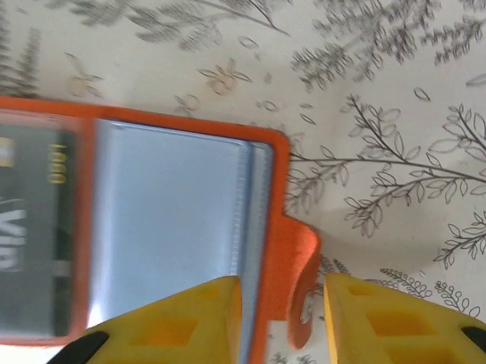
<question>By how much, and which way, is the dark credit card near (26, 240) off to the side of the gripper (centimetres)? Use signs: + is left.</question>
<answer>10.0</answer>
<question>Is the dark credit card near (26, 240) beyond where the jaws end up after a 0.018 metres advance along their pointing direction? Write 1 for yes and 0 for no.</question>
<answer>1</answer>
